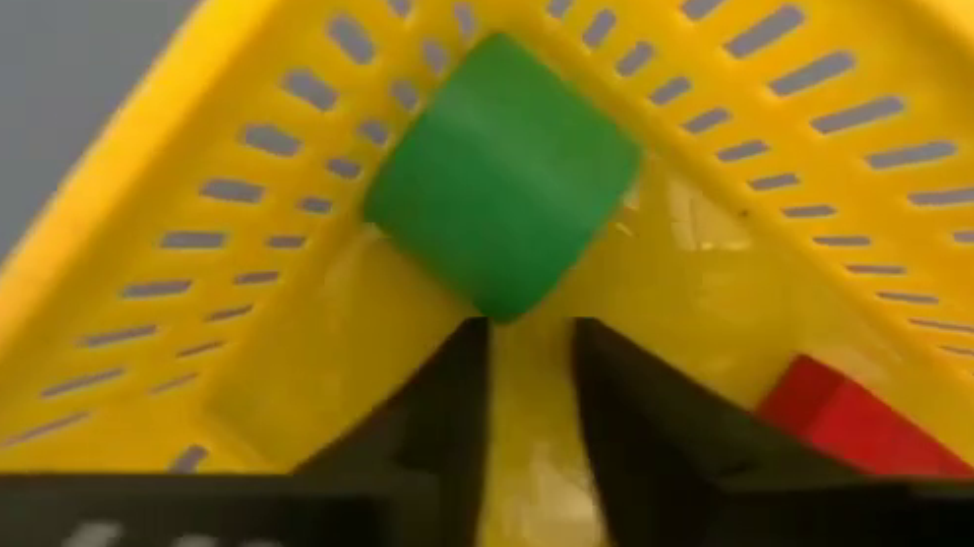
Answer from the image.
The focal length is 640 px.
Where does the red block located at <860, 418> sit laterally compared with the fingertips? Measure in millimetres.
58 mm to the right
